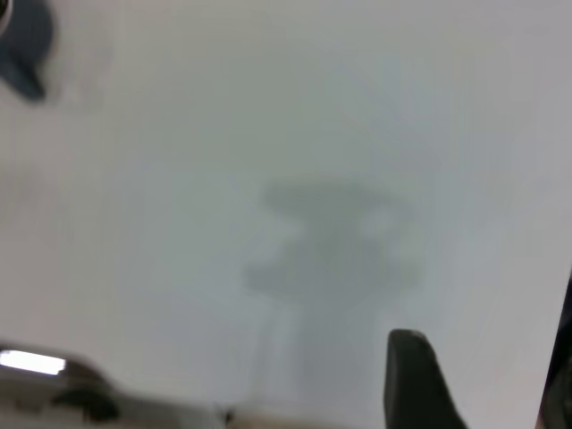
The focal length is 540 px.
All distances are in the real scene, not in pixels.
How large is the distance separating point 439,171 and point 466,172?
0.089 feet

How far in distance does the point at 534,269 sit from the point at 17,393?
0.513 m

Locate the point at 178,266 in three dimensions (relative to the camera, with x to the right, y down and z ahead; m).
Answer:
(-0.098, 0.046, 0.518)

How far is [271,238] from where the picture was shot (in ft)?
1.725

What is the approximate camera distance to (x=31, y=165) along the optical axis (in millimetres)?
503

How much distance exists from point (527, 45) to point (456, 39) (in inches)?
2.88

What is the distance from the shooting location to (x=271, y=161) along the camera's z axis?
0.523 metres

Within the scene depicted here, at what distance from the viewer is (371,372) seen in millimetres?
539

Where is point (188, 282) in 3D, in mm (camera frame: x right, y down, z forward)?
(-89, 61, 520)

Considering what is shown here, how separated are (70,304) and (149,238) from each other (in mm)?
95

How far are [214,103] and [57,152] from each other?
5.96 inches

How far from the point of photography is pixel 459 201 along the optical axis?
541 millimetres

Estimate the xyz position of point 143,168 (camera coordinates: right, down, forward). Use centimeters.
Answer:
(-12.9, -4.8, 51.3)

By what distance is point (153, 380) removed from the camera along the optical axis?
1.705 ft

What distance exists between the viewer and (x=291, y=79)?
0.523 m

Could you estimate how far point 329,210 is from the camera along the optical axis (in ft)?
1.739

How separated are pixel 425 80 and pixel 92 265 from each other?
1.199ft

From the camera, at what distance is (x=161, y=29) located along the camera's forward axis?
510 mm
